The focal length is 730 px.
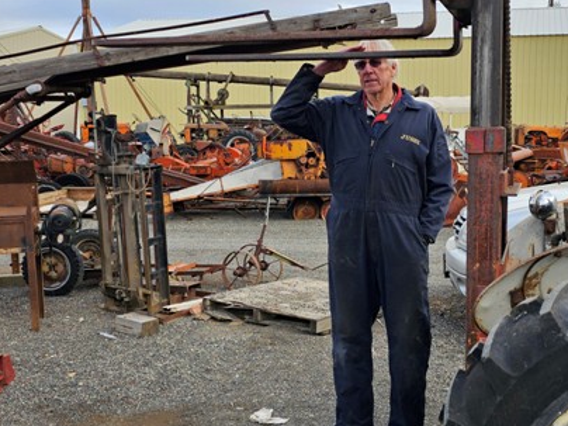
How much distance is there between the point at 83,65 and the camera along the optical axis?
557 centimetres

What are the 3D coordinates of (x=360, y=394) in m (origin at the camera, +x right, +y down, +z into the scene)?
(0.37, 0.86, 3.49)

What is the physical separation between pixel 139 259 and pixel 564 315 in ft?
17.0

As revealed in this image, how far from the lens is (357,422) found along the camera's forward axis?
353 cm

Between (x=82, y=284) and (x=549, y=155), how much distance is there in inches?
364

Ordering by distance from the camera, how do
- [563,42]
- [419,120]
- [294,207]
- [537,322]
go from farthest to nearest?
1. [563,42]
2. [294,207]
3. [419,120]
4. [537,322]

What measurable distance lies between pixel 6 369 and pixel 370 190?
182cm

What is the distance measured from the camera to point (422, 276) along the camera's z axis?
331cm

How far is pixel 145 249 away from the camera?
6288 mm

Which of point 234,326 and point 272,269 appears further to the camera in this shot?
point 272,269

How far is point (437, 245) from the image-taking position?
9.52m

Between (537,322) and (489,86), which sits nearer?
(537,322)

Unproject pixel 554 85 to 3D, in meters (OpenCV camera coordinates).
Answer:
(10.00, -4.74, 26.05)

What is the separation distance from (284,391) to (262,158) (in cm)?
930

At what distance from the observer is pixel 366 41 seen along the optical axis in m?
3.09

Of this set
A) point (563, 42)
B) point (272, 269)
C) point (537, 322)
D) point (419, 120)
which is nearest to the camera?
point (537, 322)

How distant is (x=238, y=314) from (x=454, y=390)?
4.40 metres

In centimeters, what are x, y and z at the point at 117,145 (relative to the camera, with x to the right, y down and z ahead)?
(-141, -58, 647)

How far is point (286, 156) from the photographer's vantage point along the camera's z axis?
13174mm

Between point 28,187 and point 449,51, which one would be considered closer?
point 449,51

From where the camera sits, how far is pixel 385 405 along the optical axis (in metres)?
4.21

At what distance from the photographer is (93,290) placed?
7.63 metres

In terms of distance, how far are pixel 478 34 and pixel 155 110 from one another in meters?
28.9
